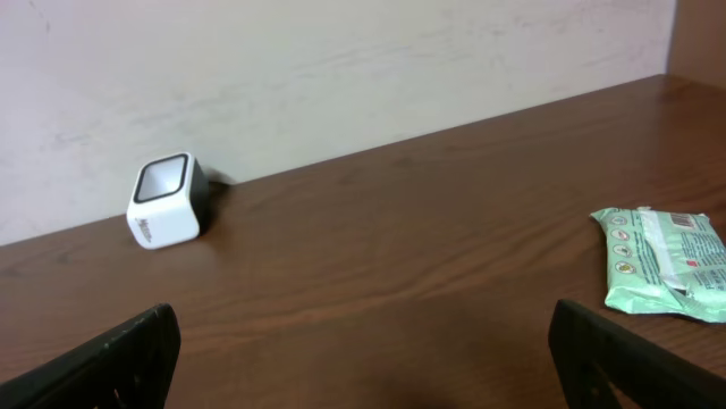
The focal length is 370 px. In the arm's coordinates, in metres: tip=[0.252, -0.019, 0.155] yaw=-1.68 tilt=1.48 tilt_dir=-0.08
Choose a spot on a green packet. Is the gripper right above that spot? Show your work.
Green packet: at (666, 250)
Where the gripper would land: below the picture
Offset right in the picture ≈ 0.199 m
Offset up in the picture ≈ 0.158 m
Picture right, in the arm's axes = (cos(yaw), sin(yaw)) = (cos(-1.68), sin(-1.68)) = (-0.109, -0.994)
Picture up, in the arm's axes = (-sin(yaw), cos(yaw)) = (0.994, -0.109)
Move = offset right · picture right + offset up · picture up = 0.199 · (-0.109, -0.994) + 0.158 · (0.994, -0.109) = (0.135, -0.215) m
New position = tip + move = (0.252, -0.019) + (0.135, -0.215) = (0.387, -0.234) m
Distance to move = √(0.135² + (-0.215)²) = 0.254 m
Lined up (within 0.02 m)? 0.254 ≥ 0.02, so no
